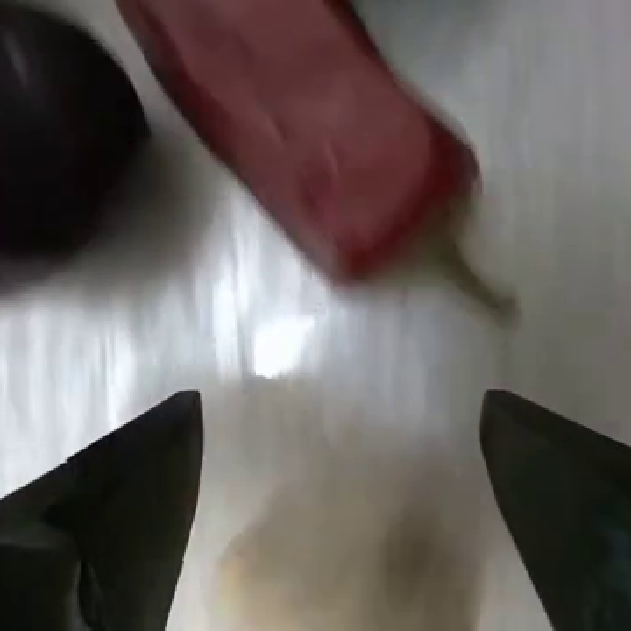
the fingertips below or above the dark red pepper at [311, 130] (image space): below
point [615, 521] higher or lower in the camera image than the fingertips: lower
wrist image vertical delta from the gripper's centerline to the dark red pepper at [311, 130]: up: 0.05 m
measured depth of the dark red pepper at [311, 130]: 0.10 m
